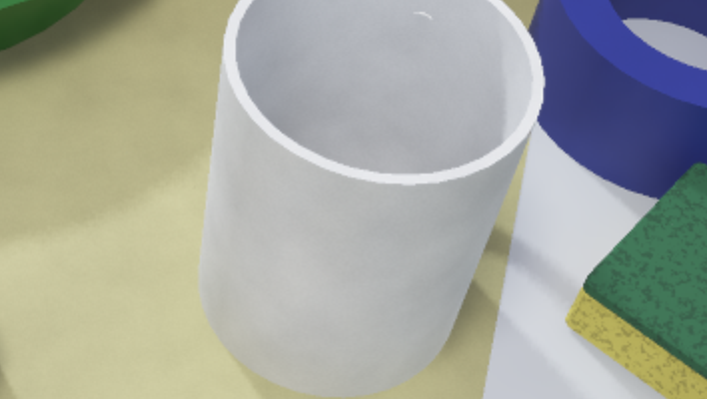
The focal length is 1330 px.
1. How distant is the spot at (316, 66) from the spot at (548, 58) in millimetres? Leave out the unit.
107
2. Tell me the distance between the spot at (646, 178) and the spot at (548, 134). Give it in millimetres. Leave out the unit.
39
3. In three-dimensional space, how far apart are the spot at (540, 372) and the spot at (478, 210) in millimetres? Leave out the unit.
95
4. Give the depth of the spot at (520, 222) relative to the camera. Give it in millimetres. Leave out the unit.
467
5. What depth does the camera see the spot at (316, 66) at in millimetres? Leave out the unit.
411
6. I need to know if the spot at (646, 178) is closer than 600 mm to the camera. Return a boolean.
true
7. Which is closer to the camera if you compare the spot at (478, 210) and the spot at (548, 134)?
spot at (478, 210)
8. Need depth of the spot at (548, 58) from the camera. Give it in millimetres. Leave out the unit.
482
